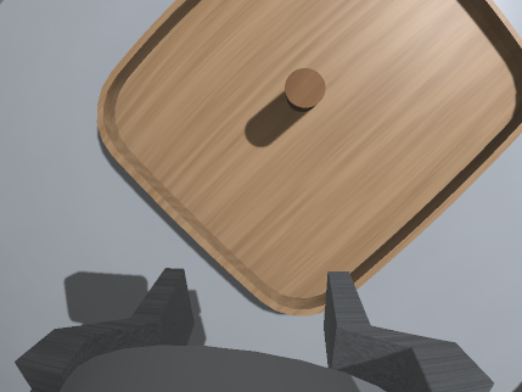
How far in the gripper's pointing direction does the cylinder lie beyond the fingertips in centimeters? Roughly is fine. 12 centimetres more.
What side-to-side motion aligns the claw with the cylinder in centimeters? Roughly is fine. Something like 2 centimetres to the right.
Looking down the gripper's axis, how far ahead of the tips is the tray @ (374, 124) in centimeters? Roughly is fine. 17 centimetres in the pointing direction.
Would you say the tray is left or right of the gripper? The answer is right.
